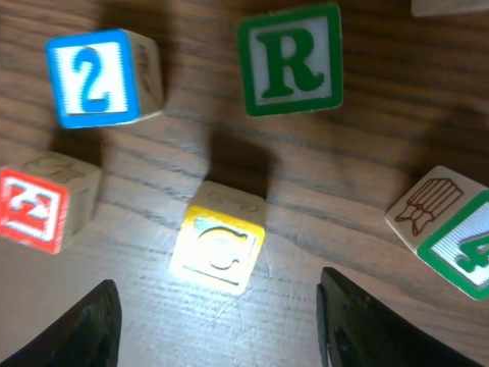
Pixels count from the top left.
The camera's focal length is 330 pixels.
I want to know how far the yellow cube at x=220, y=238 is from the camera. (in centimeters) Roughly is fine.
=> The yellow cube at x=220, y=238 lies at roughly 12 centimeters from the camera.
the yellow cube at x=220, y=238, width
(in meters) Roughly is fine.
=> From the image, the width of the yellow cube at x=220, y=238 is estimated at 0.03 meters.
